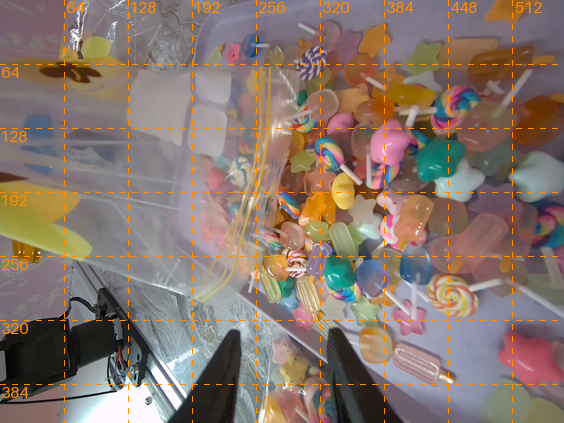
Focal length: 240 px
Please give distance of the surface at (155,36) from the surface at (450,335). about 19.7 inches
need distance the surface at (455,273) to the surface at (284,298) about 5.4 inches
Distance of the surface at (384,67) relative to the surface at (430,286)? about 5.7 inches
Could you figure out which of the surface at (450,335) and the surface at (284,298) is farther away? the surface at (284,298)
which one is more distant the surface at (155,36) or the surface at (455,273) the surface at (155,36)
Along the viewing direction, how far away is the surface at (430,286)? about 6.0 inches
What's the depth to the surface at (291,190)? about 7.5 inches
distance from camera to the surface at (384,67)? about 6.7 inches
